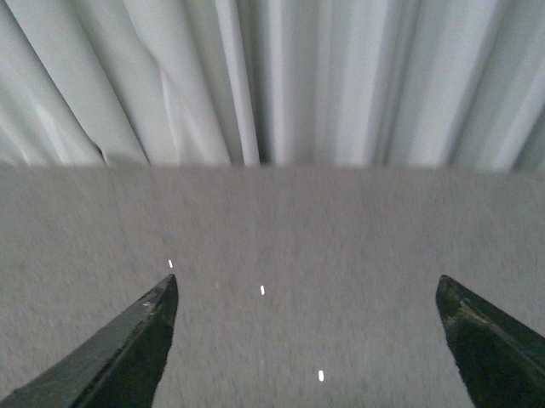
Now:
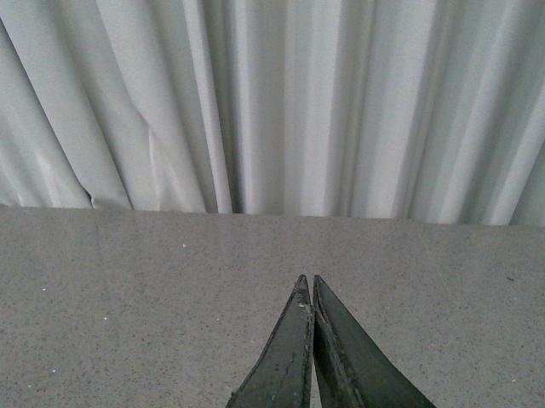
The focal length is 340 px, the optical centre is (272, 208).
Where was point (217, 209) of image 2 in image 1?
[244, 162]
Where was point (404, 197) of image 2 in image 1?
[453, 142]
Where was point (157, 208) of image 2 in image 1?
[177, 162]
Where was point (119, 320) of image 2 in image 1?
hidden
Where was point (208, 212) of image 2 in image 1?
[234, 165]
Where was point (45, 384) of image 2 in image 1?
hidden
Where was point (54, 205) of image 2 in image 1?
[63, 163]
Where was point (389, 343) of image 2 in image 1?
hidden
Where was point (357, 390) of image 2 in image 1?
on the gripper
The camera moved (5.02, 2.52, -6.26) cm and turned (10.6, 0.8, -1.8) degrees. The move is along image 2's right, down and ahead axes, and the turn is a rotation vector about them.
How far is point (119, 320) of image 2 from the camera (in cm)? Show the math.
In image 1: hidden, so can't triangulate
Estimated depth ~ 44.6 cm
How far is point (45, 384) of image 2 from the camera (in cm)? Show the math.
In image 1: hidden, so can't triangulate
Estimated depth ~ 37.1 cm
